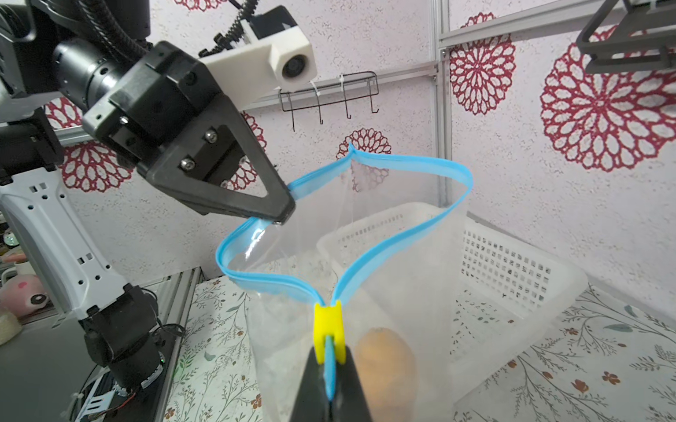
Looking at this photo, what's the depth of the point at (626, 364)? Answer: 39.5 centimeters, roughly.
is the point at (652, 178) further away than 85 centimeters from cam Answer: No.
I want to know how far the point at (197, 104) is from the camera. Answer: Maybe 17.2 centimeters.
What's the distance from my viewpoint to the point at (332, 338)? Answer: Close to 7.9 centimeters.
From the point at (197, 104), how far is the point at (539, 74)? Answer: ~63.8 centimeters
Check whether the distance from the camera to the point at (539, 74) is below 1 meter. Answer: Yes.
